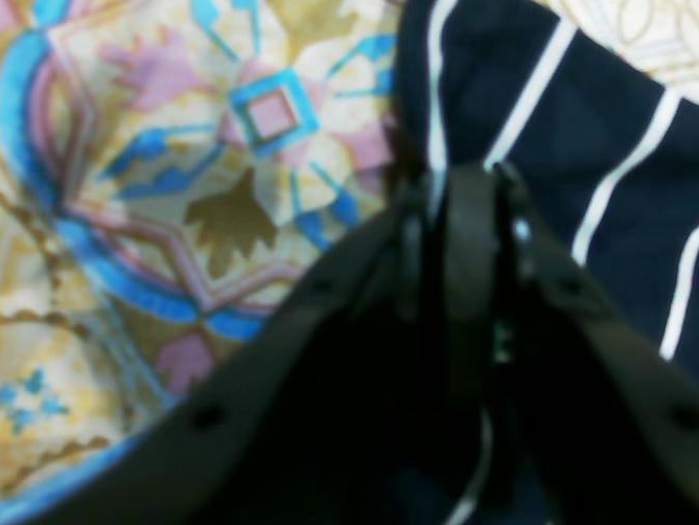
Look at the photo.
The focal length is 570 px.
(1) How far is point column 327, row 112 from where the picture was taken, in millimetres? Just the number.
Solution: 112
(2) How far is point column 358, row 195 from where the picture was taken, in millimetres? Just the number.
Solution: 115
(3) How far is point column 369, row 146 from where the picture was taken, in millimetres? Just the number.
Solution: 113
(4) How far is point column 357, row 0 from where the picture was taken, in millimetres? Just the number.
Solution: 109
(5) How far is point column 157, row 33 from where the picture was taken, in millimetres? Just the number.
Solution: 109
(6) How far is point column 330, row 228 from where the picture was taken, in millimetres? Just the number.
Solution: 116
